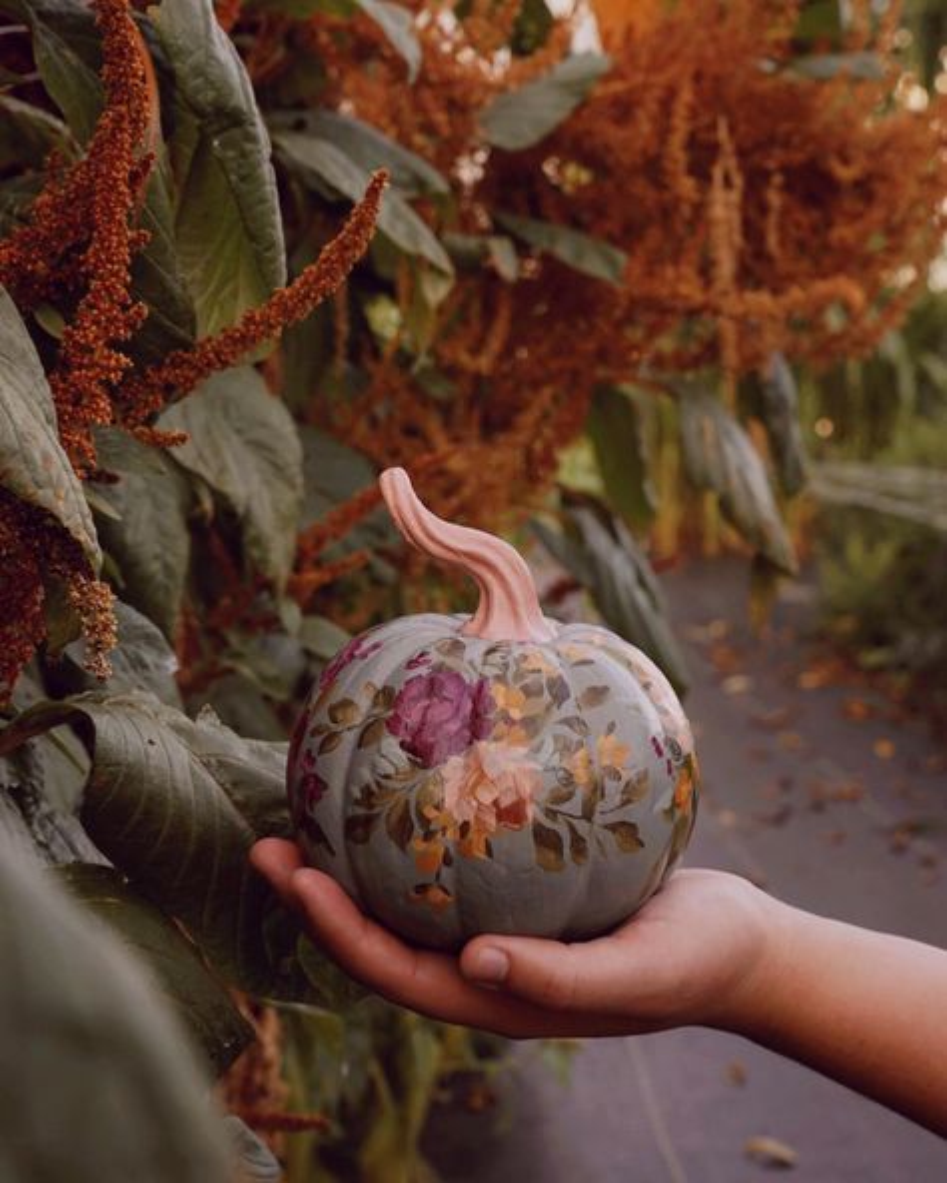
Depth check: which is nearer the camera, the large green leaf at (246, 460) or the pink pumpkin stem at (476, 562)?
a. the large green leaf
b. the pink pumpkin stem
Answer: b
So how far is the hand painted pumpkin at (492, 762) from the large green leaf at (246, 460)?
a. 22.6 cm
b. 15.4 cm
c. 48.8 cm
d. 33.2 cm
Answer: a
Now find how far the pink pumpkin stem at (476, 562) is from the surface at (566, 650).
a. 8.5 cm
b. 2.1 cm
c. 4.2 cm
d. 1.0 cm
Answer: c
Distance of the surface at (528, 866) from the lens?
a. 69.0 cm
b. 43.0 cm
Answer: a
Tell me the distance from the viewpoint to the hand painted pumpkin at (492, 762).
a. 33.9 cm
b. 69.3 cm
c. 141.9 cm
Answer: b
